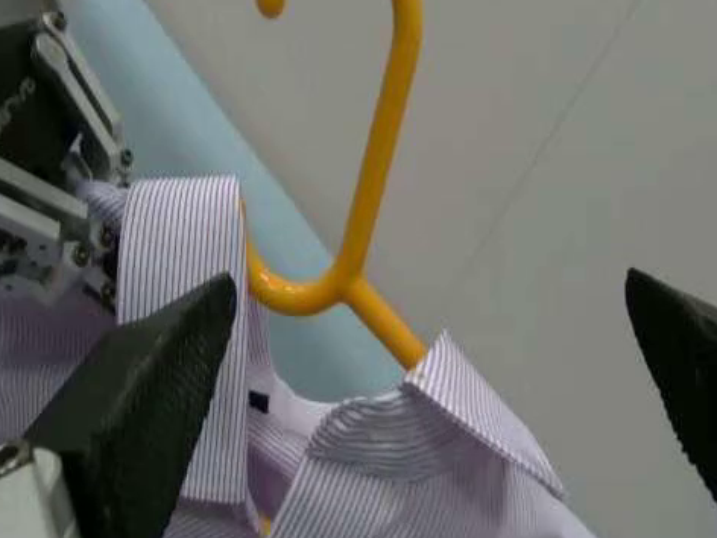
Input: How far is it from the point at (631, 423) over to the point at (409, 216)? [mm] Answer in JSON.
Output: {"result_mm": 309}
Input: which one is more distant the point at (682, 163) or the point at (369, 44)
Answer in JSON.
Output: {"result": "point at (369, 44)"}
Input: Find the distance between the point at (429, 60) and the camera. [mm] Answer in JSON.
Output: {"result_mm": 602}
Input: Range to the point at (409, 216)? [mm] Answer in JSON.
Output: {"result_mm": 623}
Input: How much is the distance from the point at (682, 163) to the point at (429, 60)? [mm] Answer in JSON.
Output: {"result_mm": 293}
Input: Any idea how far the point at (306, 67) is from the point at (369, 44)? [mm] Answer in JSON.
Output: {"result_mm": 97}
Input: Pick the farther one: the point at (631, 423) or the point at (306, 67). Answer in JSON.
Output: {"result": "point at (306, 67)"}
